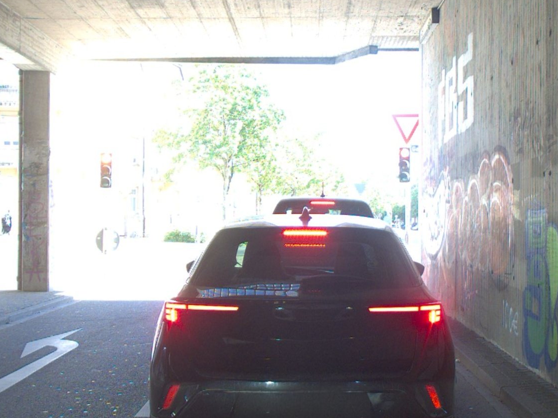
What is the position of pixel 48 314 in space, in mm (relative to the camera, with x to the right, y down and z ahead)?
(-3589, 1570, 12962)

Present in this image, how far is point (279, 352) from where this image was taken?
4.24m

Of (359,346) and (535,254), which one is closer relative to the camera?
(359,346)

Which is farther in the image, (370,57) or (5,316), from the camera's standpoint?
(370,57)

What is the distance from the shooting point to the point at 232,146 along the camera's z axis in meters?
53.9

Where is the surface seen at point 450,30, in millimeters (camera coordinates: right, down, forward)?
(2697, -2679, 12569)

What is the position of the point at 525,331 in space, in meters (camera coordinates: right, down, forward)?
(2.53, 1.20, 8.13)

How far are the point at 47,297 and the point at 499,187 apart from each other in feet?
28.6

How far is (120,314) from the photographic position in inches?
511

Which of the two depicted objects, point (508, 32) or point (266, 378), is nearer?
point (266, 378)

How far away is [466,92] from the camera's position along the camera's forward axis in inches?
445

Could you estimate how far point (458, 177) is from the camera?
38.8 feet

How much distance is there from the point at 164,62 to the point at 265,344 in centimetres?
1424

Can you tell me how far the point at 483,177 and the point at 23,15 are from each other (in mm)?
8401

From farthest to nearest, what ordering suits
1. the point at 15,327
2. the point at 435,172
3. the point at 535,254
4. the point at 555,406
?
the point at 435,172 > the point at 15,327 > the point at 535,254 > the point at 555,406

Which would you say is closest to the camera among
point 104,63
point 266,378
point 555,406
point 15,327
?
point 266,378

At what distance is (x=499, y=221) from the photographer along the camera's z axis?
9.25 m

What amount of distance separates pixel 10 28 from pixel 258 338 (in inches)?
428

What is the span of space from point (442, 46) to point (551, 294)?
7.00 m

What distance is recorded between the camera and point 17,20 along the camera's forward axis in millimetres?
13946

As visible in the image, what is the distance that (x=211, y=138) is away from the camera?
55519 millimetres

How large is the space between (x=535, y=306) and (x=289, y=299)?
433 cm

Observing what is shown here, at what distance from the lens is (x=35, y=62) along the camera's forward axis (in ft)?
48.6
